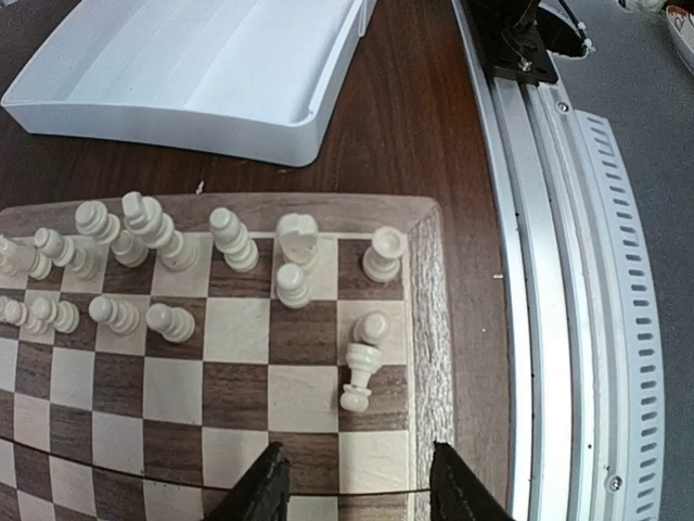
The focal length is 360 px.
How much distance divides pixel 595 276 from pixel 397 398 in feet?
0.51

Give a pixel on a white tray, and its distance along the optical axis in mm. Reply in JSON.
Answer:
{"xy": [195, 75], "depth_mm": 226}

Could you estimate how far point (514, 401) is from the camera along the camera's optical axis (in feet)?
0.59

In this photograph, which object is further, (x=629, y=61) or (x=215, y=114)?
(x=629, y=61)

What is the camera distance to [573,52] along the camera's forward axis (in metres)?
0.27

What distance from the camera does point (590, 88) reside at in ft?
0.85

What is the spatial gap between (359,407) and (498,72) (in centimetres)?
26.0

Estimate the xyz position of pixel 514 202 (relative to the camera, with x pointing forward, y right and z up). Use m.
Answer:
(0.215, 0.100, 0.044)

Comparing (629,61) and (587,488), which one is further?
(629,61)

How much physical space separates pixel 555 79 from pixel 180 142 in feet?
0.96

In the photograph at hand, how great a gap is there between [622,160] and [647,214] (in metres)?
0.05

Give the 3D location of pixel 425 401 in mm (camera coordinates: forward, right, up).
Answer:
(154, 30, -58)

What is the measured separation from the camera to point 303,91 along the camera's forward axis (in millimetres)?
226

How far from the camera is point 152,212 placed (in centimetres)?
12.3

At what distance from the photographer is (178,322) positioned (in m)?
0.14

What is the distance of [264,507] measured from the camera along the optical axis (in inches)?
2.68

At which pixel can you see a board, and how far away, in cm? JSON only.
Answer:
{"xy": [245, 397], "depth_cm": 14.8}

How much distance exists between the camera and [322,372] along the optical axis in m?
0.15

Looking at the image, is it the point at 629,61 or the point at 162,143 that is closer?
the point at 162,143

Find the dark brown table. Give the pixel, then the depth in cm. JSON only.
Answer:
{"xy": [423, 131], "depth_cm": 22.7}
